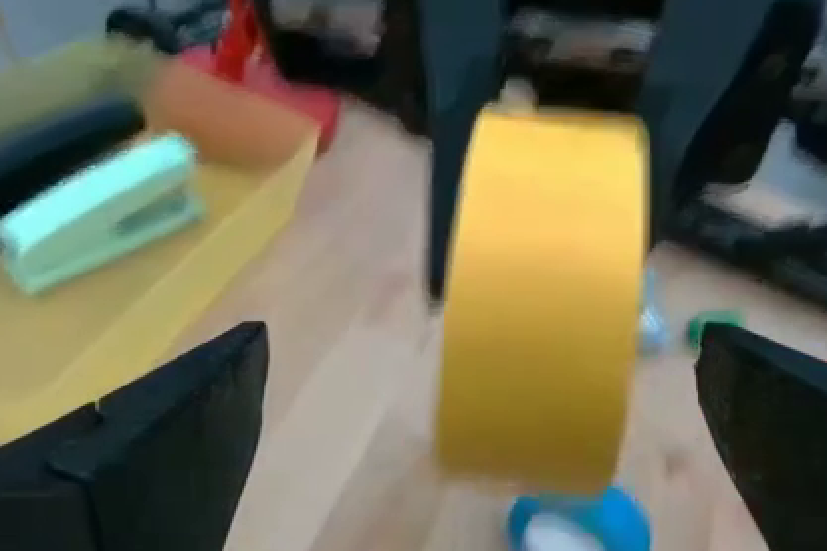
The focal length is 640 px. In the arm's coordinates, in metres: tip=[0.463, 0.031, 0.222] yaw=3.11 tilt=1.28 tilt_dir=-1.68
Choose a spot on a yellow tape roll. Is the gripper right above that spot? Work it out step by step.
Yellow tape roll: pixel (542, 302)
Where the gripper would land: (477, 343)
Offset right in the image ≈ 0.000 m
Offset up in the image ≈ -0.014 m (as if seen from straight overhead; perspective puts the point's pixel above the landing spot)
Image right, in the arm's axes = (cos(yaw), sin(yaw)) = (cos(3.11), sin(3.11)) = (-1.000, 0.032)
Image up, in the arm's axes = (-sin(yaw), cos(yaw)) = (-0.032, -1.000)
Move = offset right * image right + offset up * image up = 0.000 * (-1.000, 0.032) + (-0.014) * (-0.032, -1.000) = (0.000, 0.014) m
Target = tip + move = (0.463, 0.031) + (0.000, 0.014) = (0.463, 0.045) m
Length of the move = sqrt(0.000^2 + 0.014^2) = 0.014 m
Lined up (within 0.02 m)? 0.014 < 0.02, so yes
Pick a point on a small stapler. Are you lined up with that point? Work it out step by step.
Small stapler: pixel (123, 203)
Where the gripper would land: (477, 343)
Offset right in the image ≈ -0.142 m
Offset up in the image ≈ 0.231 m
Image right, in the arm's axes = (cos(yaw), sin(yaw)) = (cos(3.11), sin(3.11)) = (-1.000, 0.032)
Image up, in the arm's axes = (-sin(yaw), cos(yaw)) = (-0.032, -1.000)
Move = offset right * image right + offset up * image up = -0.142 * (-1.000, 0.032) + 0.231 * (-0.032, -1.000) = (0.135, -0.236) m
Target = tip + move = (0.463, 0.031) + (0.135, -0.236) = (0.598, -0.205) m
Length of the move = sqrt(0.135^2 + (-0.236)^2) = 0.272 m
Lined up (within 0.02 m)? 0.272 >= 0.02, so no
